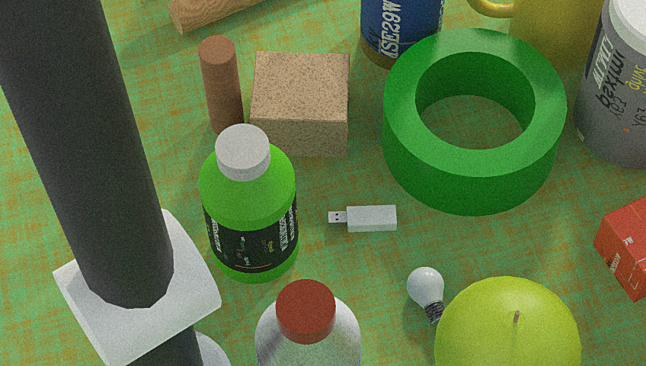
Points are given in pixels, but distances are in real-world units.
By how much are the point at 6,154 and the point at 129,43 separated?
0.119 metres

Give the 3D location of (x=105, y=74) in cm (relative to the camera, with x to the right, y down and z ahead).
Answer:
(-7.6, -3.8, 41.4)

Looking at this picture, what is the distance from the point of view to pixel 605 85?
71.8 cm

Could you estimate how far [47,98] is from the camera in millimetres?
404

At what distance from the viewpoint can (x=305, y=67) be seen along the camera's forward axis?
767 mm

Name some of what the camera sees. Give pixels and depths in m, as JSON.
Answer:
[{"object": "bottle", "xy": [250, 206], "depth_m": 0.662}]

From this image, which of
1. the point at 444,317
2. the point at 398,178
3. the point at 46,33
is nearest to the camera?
the point at 46,33

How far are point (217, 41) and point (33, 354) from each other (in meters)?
0.221

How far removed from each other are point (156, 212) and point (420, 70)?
303 mm

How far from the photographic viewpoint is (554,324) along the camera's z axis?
639 millimetres

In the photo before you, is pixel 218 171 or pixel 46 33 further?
pixel 218 171

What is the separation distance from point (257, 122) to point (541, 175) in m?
0.184

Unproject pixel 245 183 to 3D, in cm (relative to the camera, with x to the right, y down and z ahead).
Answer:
(-4.3, 0.0, 65.6)

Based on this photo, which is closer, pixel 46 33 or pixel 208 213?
pixel 46 33

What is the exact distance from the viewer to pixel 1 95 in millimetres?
812

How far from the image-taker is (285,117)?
74.6 centimetres

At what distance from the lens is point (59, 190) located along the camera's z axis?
1.490ft

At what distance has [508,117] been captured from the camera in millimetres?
796
